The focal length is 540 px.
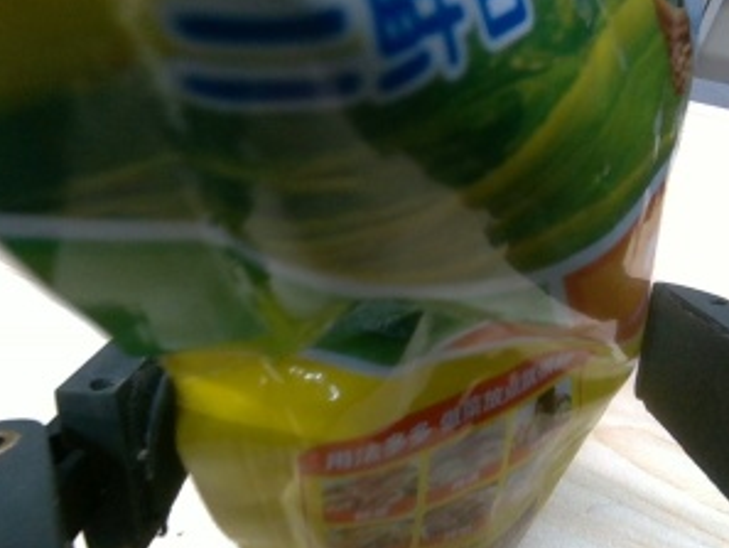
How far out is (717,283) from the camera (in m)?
0.247

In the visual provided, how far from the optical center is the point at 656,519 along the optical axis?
16.0 cm

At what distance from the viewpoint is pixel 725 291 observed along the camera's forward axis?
244 millimetres

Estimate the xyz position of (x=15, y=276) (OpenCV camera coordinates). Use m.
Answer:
(-0.146, 0.001, 0.227)

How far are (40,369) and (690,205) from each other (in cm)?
32.9

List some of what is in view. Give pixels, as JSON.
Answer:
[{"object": "yellow-green spouted pouch", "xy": [357, 163]}]

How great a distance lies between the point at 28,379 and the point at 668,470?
22.1cm

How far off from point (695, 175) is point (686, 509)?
0.235m

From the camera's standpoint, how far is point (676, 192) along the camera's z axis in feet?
1.005

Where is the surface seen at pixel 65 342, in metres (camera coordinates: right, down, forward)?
(-0.111, 0.026, 0.202)

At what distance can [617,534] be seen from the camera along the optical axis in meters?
0.156

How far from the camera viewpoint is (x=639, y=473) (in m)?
0.172

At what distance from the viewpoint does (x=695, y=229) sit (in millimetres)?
279

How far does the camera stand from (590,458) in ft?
0.573

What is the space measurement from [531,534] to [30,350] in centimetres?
18.3
